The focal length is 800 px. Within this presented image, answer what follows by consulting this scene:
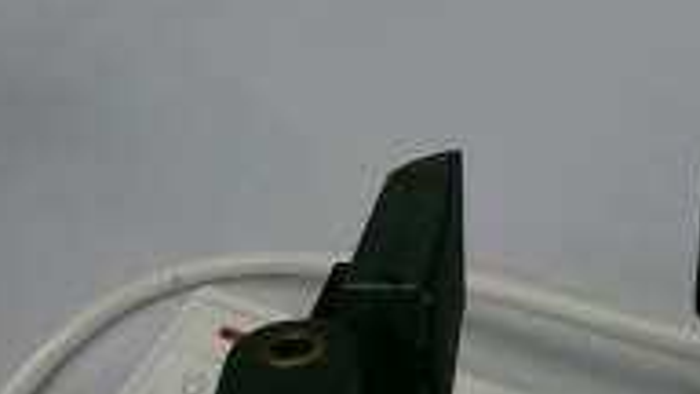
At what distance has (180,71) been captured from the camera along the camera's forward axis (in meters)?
0.308

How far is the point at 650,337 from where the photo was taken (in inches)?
6.71

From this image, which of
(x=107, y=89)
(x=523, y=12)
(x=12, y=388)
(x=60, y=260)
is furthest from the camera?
(x=107, y=89)

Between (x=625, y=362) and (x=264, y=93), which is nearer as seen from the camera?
(x=625, y=362)

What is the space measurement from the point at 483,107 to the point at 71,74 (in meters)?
0.159

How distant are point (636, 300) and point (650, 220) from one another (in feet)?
0.088

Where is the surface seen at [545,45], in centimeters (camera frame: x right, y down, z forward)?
(6.8, -5.3, 27.0)

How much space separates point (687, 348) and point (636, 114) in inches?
3.77

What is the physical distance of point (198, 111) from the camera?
0.951ft

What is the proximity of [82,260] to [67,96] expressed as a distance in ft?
0.266

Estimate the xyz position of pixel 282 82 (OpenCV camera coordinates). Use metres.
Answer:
(-0.022, -0.041, 0.290)

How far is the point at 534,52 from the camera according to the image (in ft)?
0.882

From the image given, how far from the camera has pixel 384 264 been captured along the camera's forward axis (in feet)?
0.258

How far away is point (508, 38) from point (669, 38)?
0.057 m

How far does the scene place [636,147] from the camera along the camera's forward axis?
9.09 inches

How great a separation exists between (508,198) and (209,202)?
0.306 ft

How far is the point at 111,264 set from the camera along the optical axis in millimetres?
254

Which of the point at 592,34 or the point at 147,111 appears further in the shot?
the point at 147,111

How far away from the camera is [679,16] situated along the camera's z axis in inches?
10.35

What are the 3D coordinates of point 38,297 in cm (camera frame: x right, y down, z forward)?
(-8.7, 2.9, 25.3)

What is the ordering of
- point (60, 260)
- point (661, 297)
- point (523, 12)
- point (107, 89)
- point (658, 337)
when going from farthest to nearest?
point (107, 89) > point (523, 12) > point (60, 260) > point (661, 297) > point (658, 337)

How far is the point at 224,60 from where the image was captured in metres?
0.306

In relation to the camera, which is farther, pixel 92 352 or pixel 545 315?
pixel 92 352
